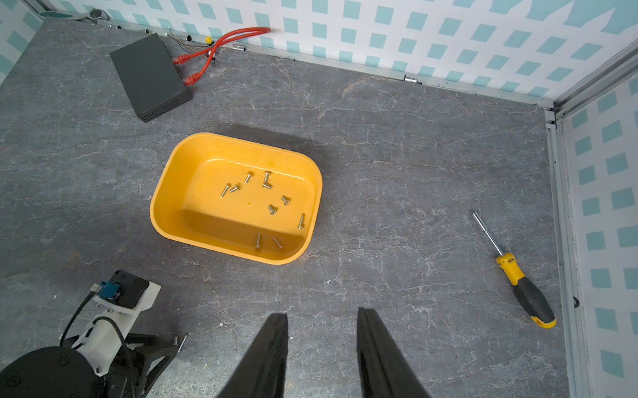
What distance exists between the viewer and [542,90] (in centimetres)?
50.5

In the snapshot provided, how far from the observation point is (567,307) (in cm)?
39.7

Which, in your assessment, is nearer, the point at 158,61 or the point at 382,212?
the point at 382,212

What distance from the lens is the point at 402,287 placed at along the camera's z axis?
392 millimetres

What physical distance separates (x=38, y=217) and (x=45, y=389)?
38.7 centimetres

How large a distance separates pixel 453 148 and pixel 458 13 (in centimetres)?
21.8

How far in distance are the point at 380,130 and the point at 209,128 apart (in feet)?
1.096

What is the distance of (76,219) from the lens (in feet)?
1.382

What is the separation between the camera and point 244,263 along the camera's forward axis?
402 millimetres

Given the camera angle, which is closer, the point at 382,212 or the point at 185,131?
the point at 382,212

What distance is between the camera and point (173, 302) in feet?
1.265

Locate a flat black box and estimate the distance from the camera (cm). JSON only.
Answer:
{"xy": [148, 76], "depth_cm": 46.8}

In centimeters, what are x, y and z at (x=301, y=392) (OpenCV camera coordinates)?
(-2.5, 26.1, 35.3)

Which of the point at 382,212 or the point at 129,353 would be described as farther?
the point at 382,212

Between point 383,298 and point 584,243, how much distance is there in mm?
400

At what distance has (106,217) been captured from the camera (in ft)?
1.385

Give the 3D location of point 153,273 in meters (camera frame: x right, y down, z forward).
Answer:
(-0.269, 0.113, 0.398)

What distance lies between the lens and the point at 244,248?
1.322 ft

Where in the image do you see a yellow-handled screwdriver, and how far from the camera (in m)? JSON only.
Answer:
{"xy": [523, 284], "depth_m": 0.370}
